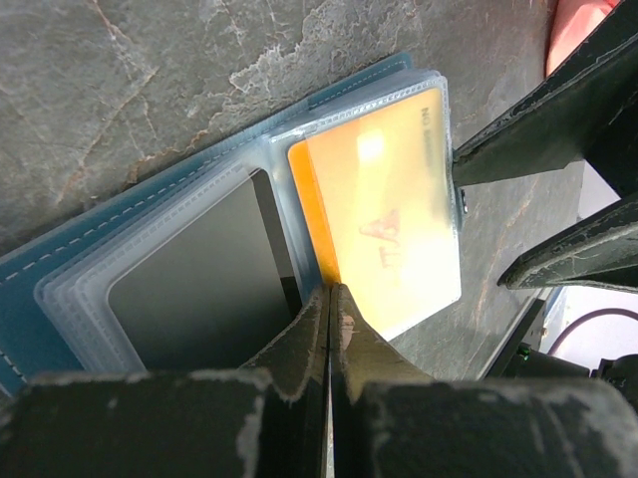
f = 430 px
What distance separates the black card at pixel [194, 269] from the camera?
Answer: 96 millimetres
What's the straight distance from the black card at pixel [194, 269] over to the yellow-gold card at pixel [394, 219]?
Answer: 75 millimetres
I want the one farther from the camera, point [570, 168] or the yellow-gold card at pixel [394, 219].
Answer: point [570, 168]
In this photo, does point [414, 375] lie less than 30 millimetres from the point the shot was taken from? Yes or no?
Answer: no
